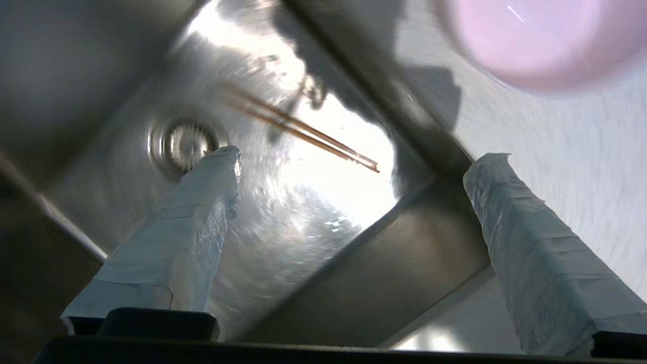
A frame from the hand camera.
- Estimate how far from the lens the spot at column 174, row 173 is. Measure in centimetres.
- 48.9 cm
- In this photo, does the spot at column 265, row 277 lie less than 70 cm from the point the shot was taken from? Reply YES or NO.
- YES
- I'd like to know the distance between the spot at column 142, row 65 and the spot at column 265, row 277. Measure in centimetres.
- 34.9 cm
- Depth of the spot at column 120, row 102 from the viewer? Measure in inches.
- 18.3 in
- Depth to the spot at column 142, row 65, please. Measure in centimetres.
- 43.7 cm
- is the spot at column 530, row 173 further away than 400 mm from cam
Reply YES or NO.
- NO
